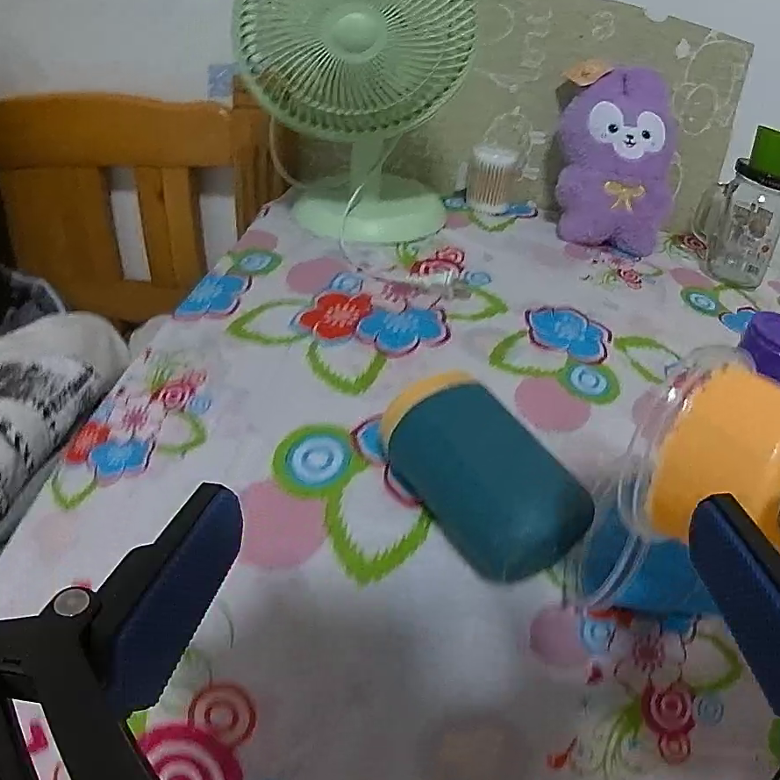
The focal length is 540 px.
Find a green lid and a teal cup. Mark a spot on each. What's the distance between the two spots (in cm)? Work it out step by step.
Green lid: at (775, 152), depth ≈ 49.2 cm
Teal cup: at (484, 486), depth ≈ 24.0 cm
Gap in the image plane ≈ 42.5 cm
Depth gap = 49.2 - 24.0 = 25.2 cm
Total distance = √(gap in the image plane² + depth gap²) = √(42.5² + 25.2²) = 49.4 cm
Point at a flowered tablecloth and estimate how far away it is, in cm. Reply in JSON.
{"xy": [370, 354], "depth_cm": 38.8}
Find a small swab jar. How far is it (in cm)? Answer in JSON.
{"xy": [490, 176], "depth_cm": 62.0}
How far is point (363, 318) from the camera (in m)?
0.42
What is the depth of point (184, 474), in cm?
27.2
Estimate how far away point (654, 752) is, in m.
0.17
